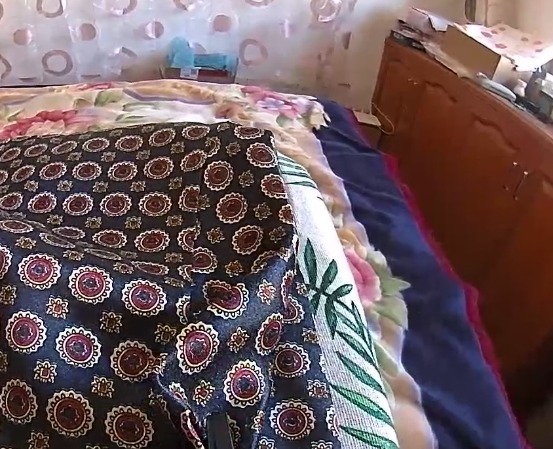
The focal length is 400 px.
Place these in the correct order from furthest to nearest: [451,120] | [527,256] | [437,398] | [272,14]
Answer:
[272,14], [451,120], [527,256], [437,398]

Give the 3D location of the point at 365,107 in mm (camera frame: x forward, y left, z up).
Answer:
(2056, -478, 630)

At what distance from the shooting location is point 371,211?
82.3 centimetres

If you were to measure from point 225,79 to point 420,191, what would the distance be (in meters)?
0.93

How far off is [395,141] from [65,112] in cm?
137.7

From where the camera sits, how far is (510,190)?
43.88 inches

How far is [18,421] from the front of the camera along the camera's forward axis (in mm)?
116

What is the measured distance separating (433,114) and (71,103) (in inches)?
50.71

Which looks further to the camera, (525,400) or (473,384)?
(525,400)

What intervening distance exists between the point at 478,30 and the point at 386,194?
3.717 feet

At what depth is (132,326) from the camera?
0.14 m

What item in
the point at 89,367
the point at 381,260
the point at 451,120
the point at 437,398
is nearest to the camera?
the point at 89,367

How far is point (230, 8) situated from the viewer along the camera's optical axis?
168.9 centimetres

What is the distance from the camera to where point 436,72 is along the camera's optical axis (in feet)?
4.87

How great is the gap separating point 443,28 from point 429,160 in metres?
0.62

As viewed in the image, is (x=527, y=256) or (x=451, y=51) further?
(x=451, y=51)

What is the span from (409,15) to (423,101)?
0.51 m

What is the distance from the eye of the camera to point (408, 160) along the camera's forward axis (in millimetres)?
1703

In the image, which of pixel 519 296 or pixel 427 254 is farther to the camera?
pixel 519 296

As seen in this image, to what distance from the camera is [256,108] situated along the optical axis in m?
1.14

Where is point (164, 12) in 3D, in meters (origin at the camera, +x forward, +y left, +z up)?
(1.647, 0.446, 1.005)

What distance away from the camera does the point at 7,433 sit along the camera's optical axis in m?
0.11

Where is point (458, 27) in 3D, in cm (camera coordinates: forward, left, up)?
(140.8, -76.4, 83.8)
